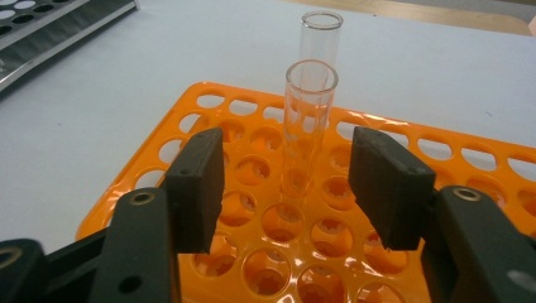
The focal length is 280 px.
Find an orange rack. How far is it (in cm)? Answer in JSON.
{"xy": [298, 251], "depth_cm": 11.5}
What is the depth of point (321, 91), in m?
0.118
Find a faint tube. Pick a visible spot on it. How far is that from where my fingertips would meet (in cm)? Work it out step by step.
Where the fingertips would meet: pixel (289, 167), depth ~ 11.2 cm
Faint tube: pixel (300, 163), depth ~ 13.9 cm
Ahead = object depth - fingertip depth = 13.9 - 11.2 = 2.7 cm
Right of the fingertips ~ 0.8 cm
Down from the fingertips ~ 0.0 cm
Straight-line distance = sqrt(ahead**2 + right**2 + down**2) = sqrt(2.7**2 + 0.8**2 + 0.0**2) = 2.8 cm
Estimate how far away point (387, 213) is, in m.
0.079
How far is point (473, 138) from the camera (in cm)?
15.3
